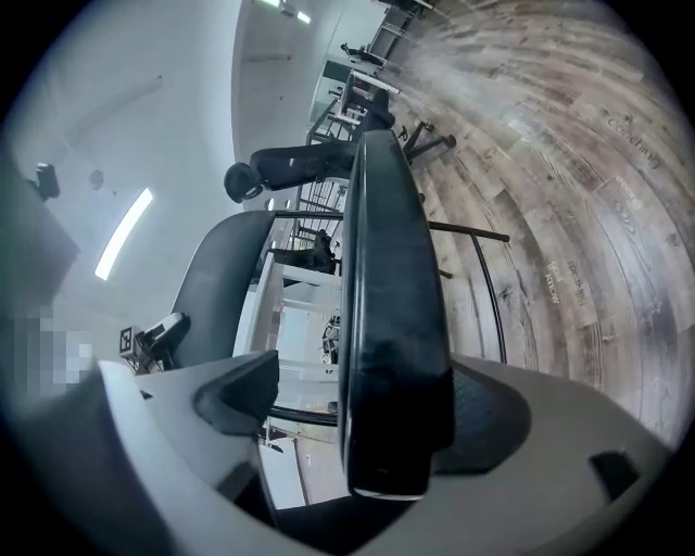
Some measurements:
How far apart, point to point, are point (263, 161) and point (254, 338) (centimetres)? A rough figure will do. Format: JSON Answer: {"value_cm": 75}
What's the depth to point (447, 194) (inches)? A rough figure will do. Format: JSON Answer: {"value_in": 28}
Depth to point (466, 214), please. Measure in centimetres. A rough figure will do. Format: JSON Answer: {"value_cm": 61}
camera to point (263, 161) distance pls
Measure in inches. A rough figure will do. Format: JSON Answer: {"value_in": 23}
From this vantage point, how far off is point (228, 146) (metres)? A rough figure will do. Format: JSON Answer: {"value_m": 1.86}
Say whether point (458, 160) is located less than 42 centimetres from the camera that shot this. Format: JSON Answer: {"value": false}
